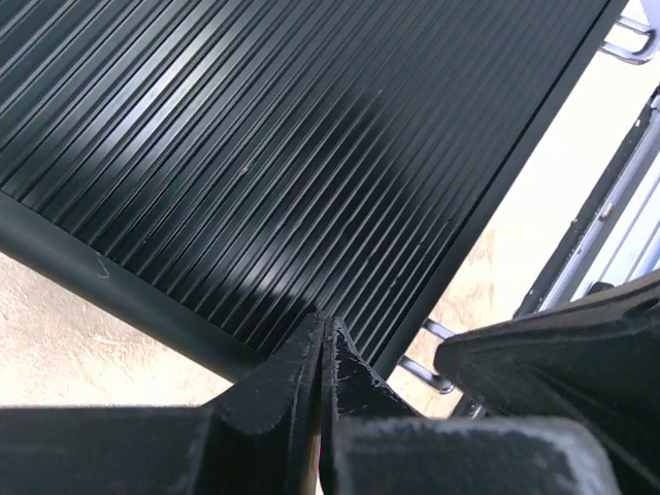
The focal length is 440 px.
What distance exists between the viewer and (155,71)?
0.412ft

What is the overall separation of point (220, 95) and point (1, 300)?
4.54 inches

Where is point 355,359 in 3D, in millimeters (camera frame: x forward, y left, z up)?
(102, -6, -26)

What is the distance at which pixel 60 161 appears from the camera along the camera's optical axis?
0.382ft

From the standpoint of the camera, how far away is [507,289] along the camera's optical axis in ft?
0.940

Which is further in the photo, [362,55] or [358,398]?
[362,55]

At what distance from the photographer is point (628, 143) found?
343mm

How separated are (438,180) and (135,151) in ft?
0.349

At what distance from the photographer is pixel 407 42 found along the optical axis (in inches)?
6.17

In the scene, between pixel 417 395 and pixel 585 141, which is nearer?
pixel 417 395

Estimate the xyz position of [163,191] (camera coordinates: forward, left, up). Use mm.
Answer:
(128, 47, 16)

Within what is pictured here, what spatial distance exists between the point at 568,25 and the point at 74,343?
249 millimetres

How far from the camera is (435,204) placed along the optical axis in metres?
0.171

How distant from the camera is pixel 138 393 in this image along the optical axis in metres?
0.193

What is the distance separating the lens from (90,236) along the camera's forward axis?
0.122 meters

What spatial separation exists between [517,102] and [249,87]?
0.374ft

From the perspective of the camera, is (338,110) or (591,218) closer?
(338,110)
